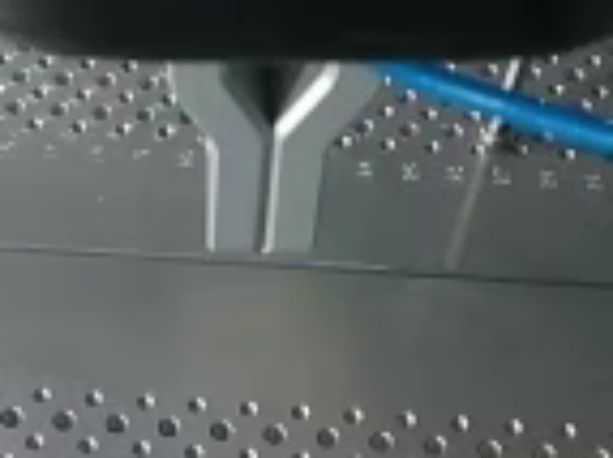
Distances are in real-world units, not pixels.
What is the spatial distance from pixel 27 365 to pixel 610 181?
0.268 metres

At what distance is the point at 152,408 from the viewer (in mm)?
498

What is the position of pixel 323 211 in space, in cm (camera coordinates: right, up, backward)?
(0.7, 0.7, -56.5)

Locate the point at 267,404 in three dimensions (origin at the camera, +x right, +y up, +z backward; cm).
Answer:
(-1.5, -6.7, -50.4)

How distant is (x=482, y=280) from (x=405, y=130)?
86 millimetres

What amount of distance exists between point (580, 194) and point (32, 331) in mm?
246

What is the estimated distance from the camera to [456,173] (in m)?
0.586

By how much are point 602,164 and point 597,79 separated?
5.4 centimetres

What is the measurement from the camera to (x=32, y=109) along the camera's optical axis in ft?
1.916

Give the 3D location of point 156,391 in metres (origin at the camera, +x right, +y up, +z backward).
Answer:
(-0.058, -0.063, -0.502)

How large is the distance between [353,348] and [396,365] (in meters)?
0.018

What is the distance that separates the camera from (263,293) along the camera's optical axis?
0.536 m

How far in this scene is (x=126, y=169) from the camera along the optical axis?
1.865 feet

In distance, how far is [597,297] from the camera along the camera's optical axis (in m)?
0.553

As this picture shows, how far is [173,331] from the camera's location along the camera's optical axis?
519 millimetres

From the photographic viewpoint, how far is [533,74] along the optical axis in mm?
629

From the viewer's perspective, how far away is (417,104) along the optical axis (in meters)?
0.610
